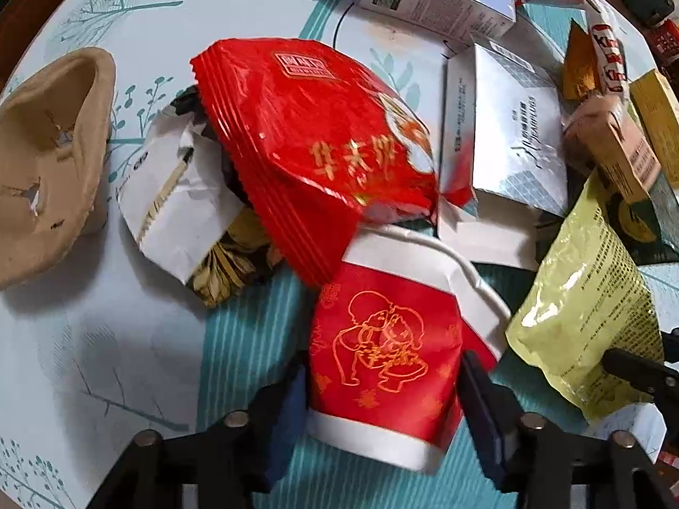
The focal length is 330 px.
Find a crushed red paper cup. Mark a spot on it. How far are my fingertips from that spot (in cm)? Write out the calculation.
Where the fingertips would meet: pixel (380, 361), depth: about 13.1 cm
Crushed red paper cup: pixel (387, 352), depth: about 9.9 cm
Forward = object depth - fingertip depth = 9.9 - 13.1 = -3.2 cm
Right of the fingertips: about 0.2 cm
Down from the fingertips: about -1.1 cm
Straight-line distance = sqrt(forward^2 + right^2 + down^2) = sqrt((-3.2)^2 + 0.2^2 + (-1.1)^2) = 3.4 cm
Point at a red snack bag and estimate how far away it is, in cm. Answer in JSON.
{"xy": [308, 152], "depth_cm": 8.3}
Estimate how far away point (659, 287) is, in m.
0.187
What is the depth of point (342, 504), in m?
0.120
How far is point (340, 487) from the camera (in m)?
0.120
